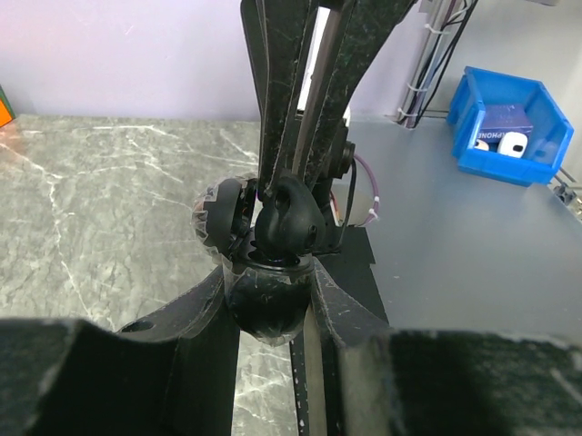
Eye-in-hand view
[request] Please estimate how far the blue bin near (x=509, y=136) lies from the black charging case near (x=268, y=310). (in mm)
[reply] 732
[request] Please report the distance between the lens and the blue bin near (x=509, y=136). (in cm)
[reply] 66.4
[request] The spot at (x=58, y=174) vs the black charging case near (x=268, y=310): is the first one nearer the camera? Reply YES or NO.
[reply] NO
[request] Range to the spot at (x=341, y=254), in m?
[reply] 0.474
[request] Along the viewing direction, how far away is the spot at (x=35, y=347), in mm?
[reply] 33
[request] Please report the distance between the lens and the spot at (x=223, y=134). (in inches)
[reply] 25.8
